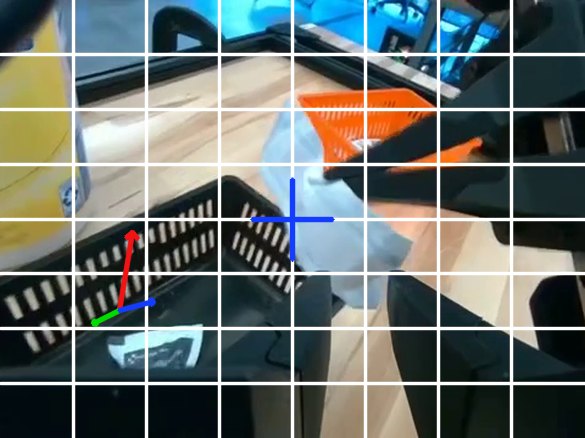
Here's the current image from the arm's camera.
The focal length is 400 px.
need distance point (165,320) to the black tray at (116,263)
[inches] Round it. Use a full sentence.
A string stretched from point (165,320) to the black tray at (116,263) would measure 2 inches.
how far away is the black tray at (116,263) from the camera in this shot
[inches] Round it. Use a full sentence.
The range from the camera to the black tray at (116,263) is 9 inches.
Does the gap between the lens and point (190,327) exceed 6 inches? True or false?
True
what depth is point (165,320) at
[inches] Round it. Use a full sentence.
Seen from the camera, point (165,320) lies at a depth of 9 inches.
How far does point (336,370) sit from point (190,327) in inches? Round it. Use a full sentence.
Between point (190,327) and point (336,370), the distance is 4 inches.
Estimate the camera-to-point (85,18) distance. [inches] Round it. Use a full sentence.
Measured from the camera, point (85,18) is 107 inches away.
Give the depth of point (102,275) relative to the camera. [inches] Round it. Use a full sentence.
In camera coordinates, point (102,275) has a depth of 9 inches.
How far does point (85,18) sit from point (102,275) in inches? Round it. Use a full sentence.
The actual distance between point (102,275) and point (85,18) is close to 122 inches.
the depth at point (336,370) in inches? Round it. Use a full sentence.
Looking through the camera, point (336,370) is about 9 inches away.
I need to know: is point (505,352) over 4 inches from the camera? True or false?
False
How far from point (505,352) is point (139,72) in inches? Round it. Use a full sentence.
Between point (139,72) and point (505,352), the distance is 18 inches.
